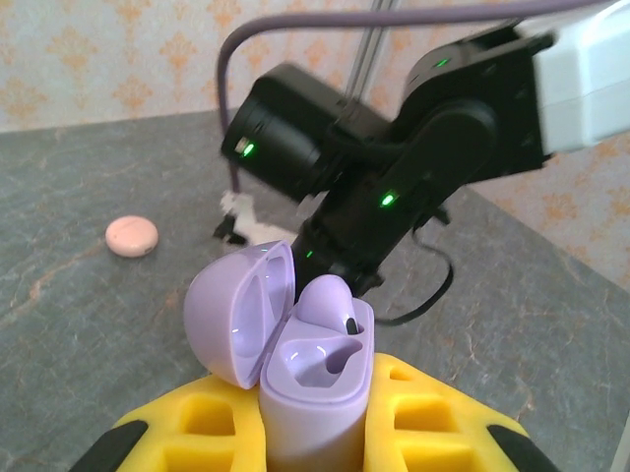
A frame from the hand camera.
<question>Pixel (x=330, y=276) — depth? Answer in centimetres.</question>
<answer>9.4 centimetres</answer>
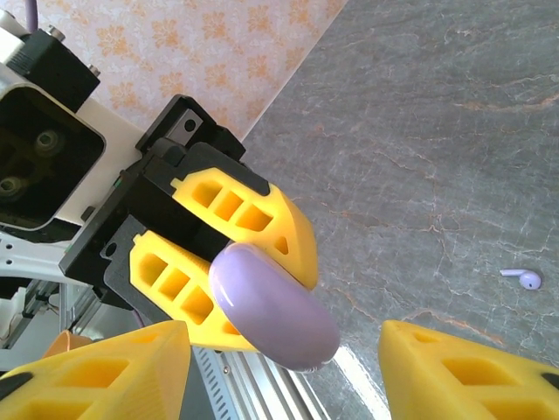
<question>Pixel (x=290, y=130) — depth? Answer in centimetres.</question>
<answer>63.5 centimetres</answer>
